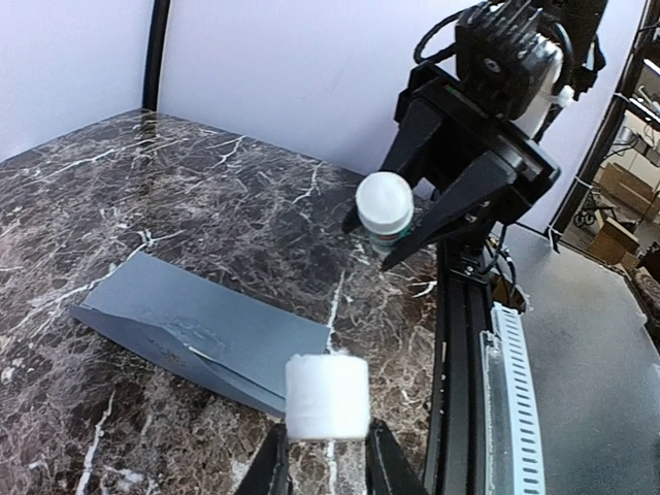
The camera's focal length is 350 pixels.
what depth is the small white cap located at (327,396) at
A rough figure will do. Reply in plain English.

Roughly 84 millimeters from the viewpoint.

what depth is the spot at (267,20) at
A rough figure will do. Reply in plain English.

Roughly 632 millimeters from the viewpoint.

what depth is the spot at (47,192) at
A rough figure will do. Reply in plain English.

Roughly 383 millimeters from the viewpoint.

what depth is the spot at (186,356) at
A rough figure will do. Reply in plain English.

Roughly 220 millimeters from the viewpoint.

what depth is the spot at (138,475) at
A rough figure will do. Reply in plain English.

Roughly 178 millimeters from the viewpoint.

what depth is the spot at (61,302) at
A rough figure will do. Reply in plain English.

Roughly 264 millimeters from the viewpoint.

